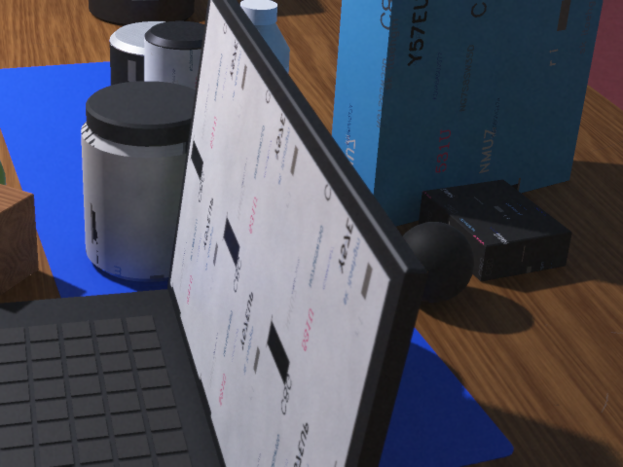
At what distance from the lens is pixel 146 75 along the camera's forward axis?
788 millimetres

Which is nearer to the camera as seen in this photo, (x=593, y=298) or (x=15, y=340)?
(x=15, y=340)

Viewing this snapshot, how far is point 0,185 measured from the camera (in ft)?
2.379

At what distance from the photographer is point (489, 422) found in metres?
0.626

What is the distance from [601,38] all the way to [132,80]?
376.6cm

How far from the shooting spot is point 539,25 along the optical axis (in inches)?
32.49

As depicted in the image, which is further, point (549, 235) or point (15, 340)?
point (549, 235)

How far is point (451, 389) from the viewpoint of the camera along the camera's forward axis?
652 millimetres

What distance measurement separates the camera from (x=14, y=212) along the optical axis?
0.704m

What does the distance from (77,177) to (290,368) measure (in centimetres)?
46.3

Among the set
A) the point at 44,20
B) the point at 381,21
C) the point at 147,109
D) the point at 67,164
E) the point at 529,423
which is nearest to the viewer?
the point at 529,423

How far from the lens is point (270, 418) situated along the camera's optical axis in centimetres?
47.9

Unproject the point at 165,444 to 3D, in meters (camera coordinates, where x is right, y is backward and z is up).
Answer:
(-0.075, -0.572, -0.108)

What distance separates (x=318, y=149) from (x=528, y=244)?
0.369 meters

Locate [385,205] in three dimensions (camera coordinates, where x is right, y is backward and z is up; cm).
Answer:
(5.5, -81.6, 2.0)

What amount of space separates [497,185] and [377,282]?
0.490 metres

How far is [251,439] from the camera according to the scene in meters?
0.506

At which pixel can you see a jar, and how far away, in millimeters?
(134,175), 695 millimeters
